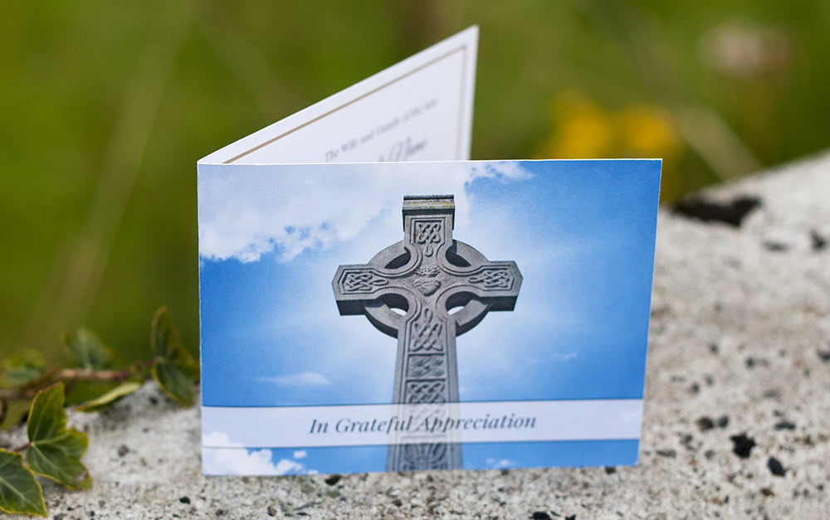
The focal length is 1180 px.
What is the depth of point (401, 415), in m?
0.348
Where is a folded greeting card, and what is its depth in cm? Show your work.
Pixel: (417, 289)
Edge pixels: (202, 276), (646, 306)
Size in pixels = sqrt((646 - 202)^2 + (306 - 276)^2) = 445 px
Physical size: about 12.8 cm
Distance from the camera = focal length * physical size / size in pixels = 1180 * 12.8 / 445 = 33.9 cm
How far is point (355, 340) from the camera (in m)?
0.338
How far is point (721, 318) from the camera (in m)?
0.435
